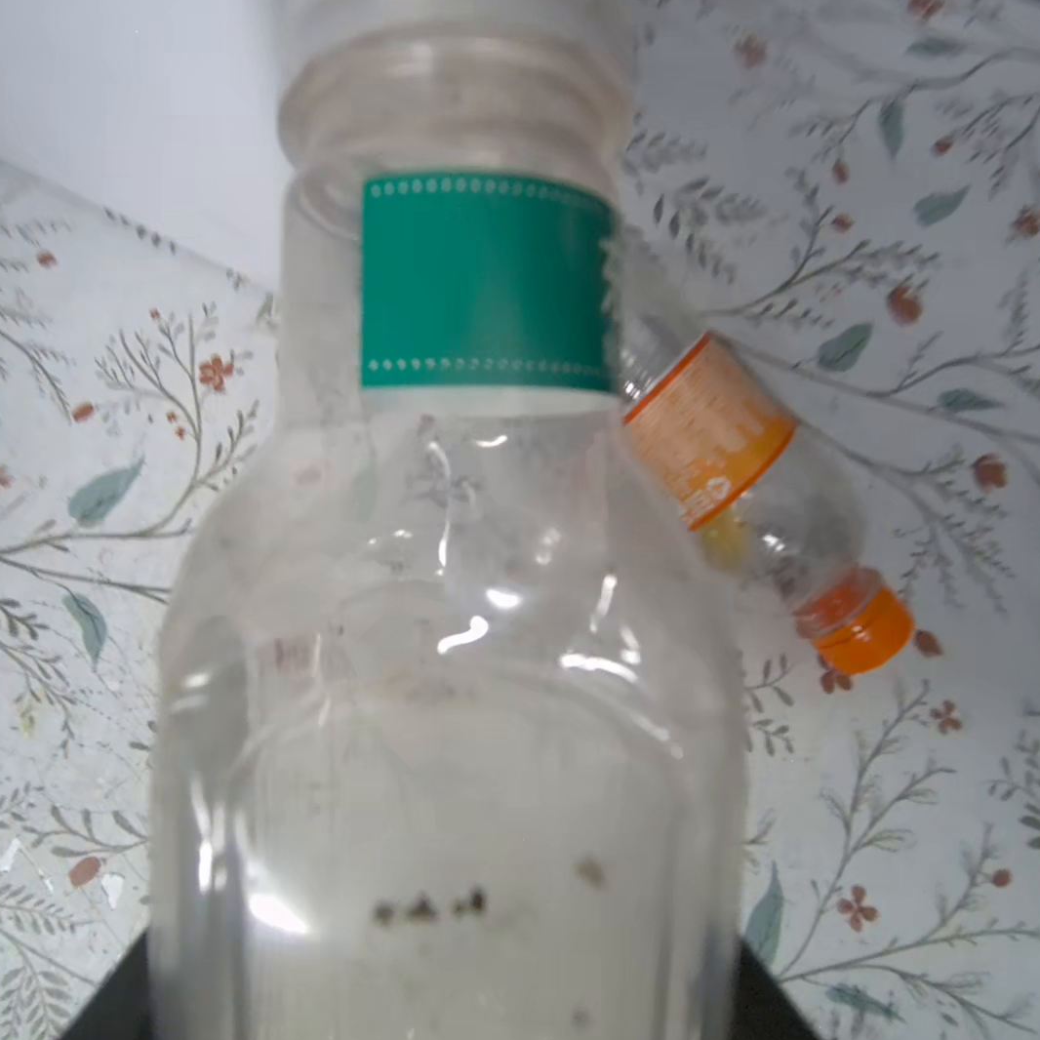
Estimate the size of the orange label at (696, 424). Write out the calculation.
True size ≈ 4.0 cm
Opposite edges: (658, 384), (752, 482)
Apparent size = sqrt((752 - 658)^2 + (482 - 384)^2) = 136 px
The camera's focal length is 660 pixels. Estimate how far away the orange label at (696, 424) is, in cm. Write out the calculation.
Distance = focal length * true size / apparent size = 660 * 4.0 / 136 = 19.4 cm
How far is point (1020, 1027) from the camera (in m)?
0.236
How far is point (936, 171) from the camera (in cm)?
29.5
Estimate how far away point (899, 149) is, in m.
0.295
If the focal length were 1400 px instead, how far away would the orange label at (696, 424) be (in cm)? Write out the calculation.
Distance = focal length * true size / apparent size = 1400 * 4.0 / 136 = 41.2 cm
